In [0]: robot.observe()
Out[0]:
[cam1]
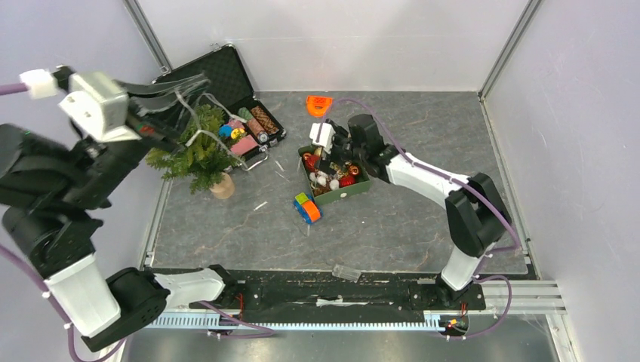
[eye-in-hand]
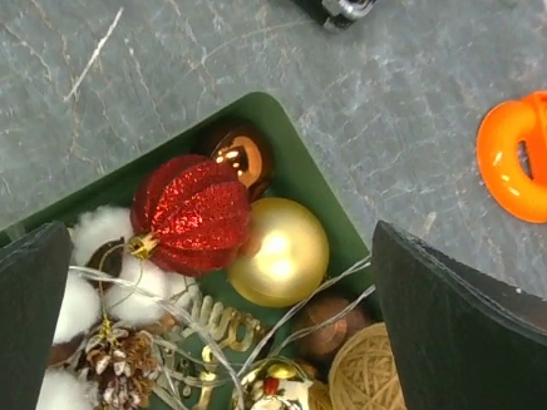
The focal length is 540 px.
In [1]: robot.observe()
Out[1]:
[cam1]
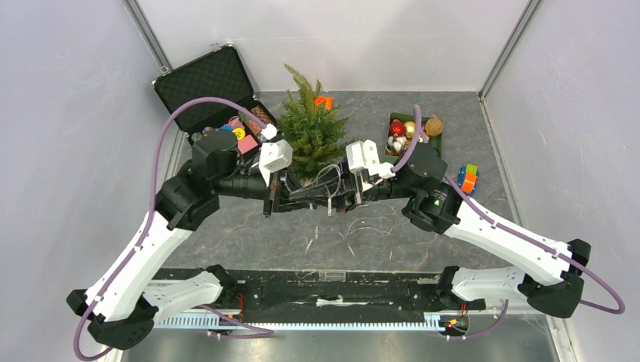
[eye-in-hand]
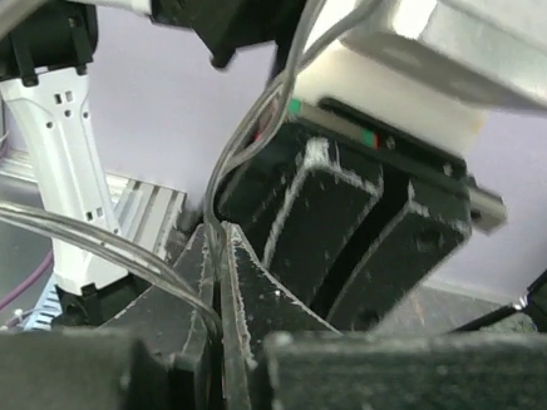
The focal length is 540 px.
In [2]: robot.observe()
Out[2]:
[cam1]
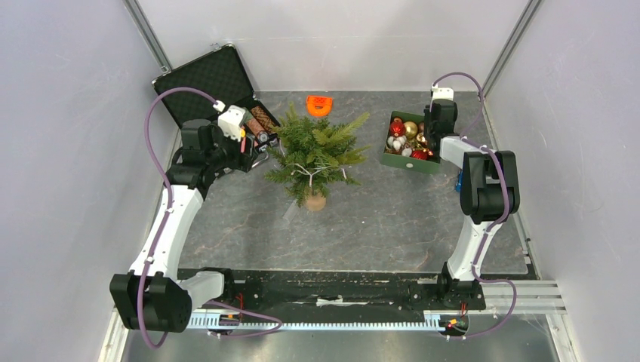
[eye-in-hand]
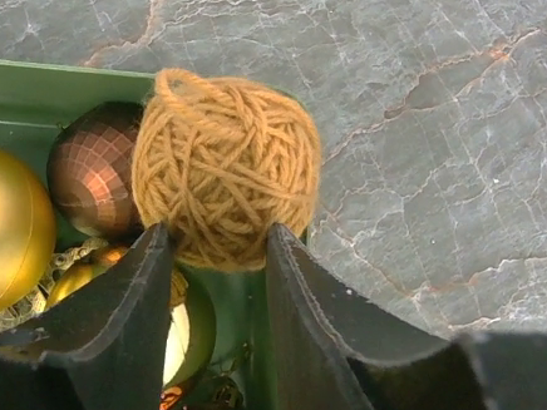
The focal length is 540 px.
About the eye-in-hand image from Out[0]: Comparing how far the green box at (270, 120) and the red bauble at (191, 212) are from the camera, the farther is the green box.
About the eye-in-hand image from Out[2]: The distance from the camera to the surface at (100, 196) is 17.1 cm.
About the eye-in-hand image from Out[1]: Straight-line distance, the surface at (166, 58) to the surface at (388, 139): 59.2 cm.
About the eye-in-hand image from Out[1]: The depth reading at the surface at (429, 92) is 14.6 cm.
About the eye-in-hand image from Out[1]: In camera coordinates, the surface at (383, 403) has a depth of 3.3 cm.
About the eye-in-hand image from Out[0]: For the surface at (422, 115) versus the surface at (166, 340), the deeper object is the surface at (422, 115).
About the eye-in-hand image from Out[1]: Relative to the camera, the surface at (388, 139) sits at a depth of 15.6 cm.
